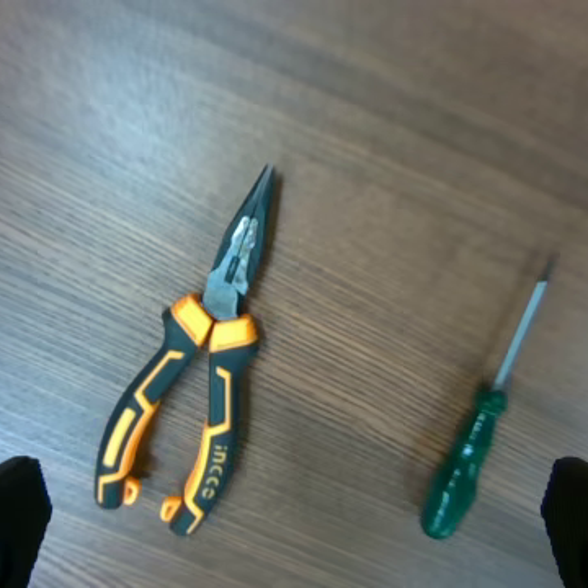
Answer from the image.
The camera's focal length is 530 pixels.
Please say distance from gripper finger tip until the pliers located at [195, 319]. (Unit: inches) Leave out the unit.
5.3

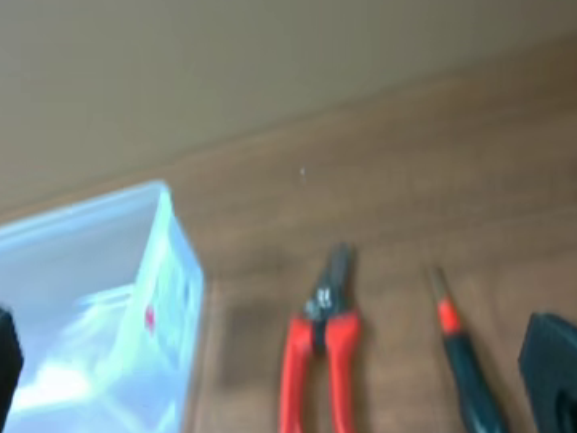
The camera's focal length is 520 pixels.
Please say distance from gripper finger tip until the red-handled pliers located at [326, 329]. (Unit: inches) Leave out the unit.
11.3

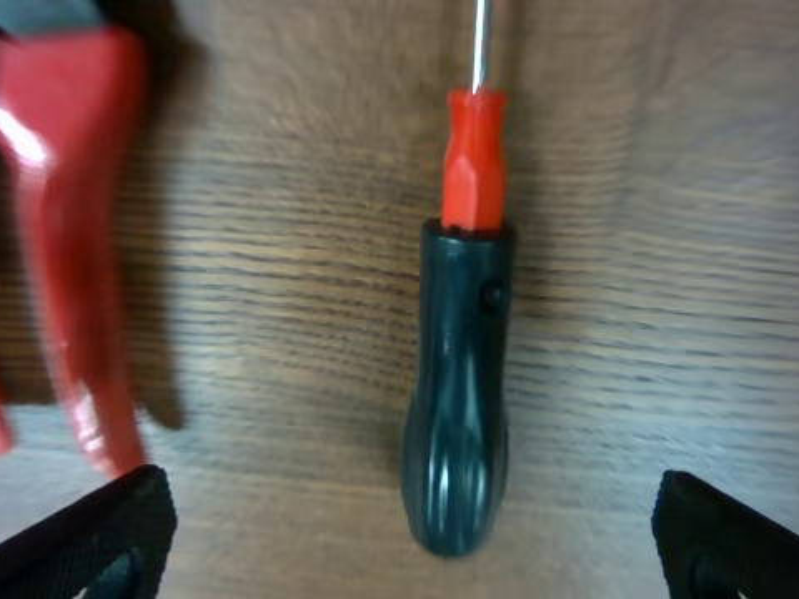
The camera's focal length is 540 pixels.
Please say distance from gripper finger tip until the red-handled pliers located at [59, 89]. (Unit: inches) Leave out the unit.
3.6

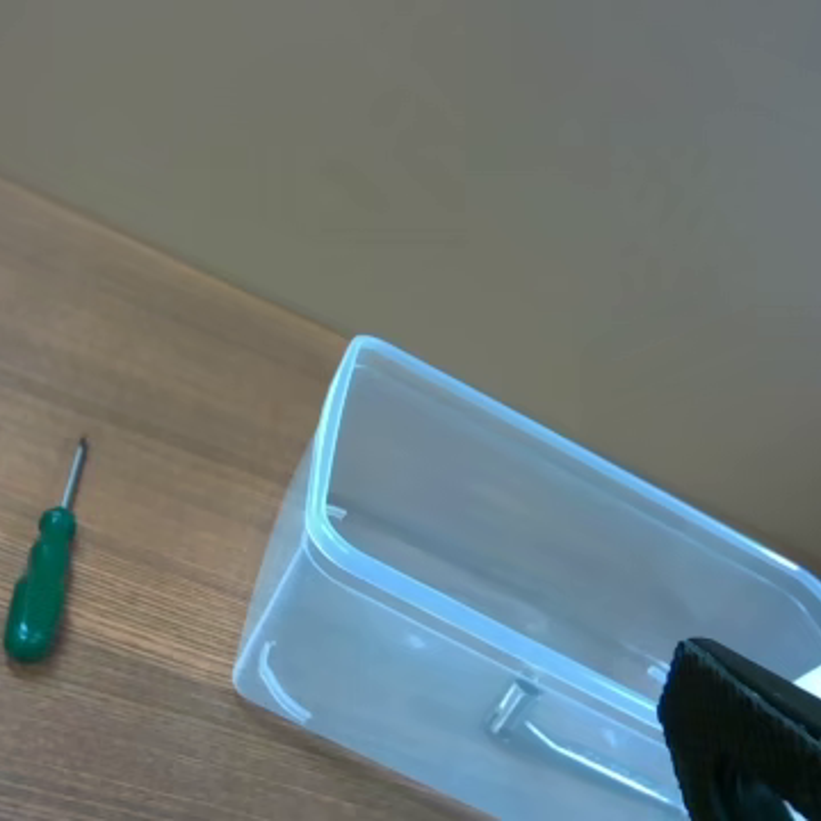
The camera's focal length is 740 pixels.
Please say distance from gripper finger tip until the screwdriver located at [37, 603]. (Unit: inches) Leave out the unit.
8.1

